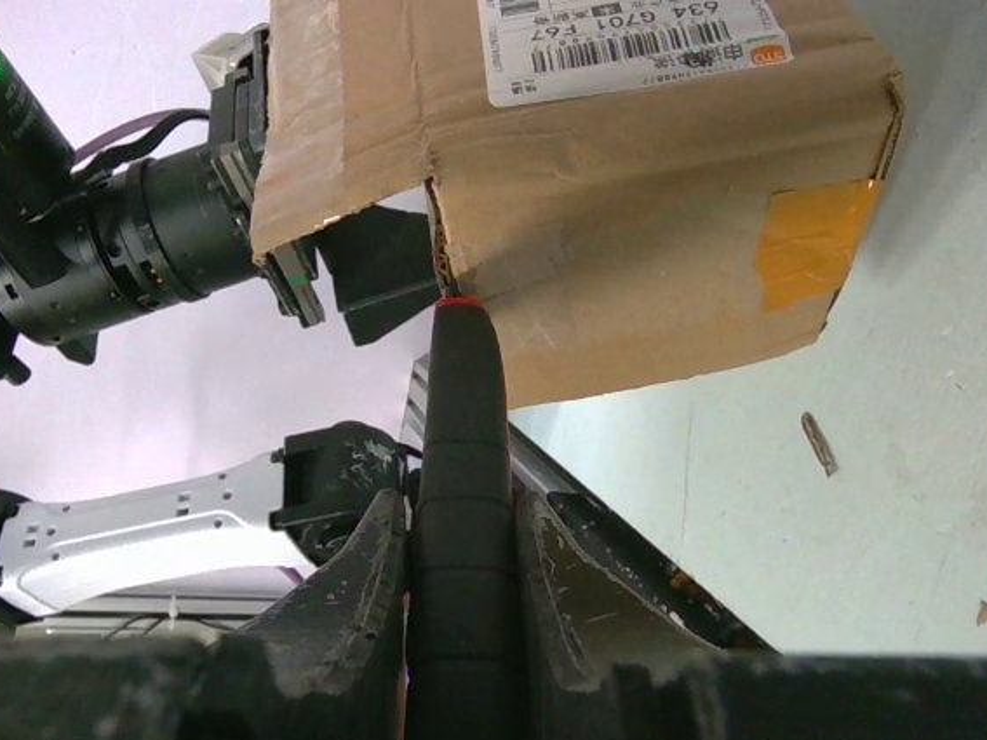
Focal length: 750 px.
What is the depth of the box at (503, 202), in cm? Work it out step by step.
Real span ≈ 15.7 cm
Endpoints: (256, 202), (874, 202)
Span in pixels = 874 − 256 = 618 px
Distance = focal length × real span ÷ span in pixels = 750 × 15.7 ÷ 618 = 19.1 cm
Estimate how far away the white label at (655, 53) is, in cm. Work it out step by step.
Real span ≈ 7.3 cm
Endpoints: (484, 53), (791, 53)
Span in pixels = 791 − 484 = 307 px
Distance = focal length × real span ÷ span in pixels = 750 × 7.3 ÷ 307 = 17.8 cm
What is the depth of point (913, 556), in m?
0.232
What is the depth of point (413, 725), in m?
0.099
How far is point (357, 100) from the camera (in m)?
0.191
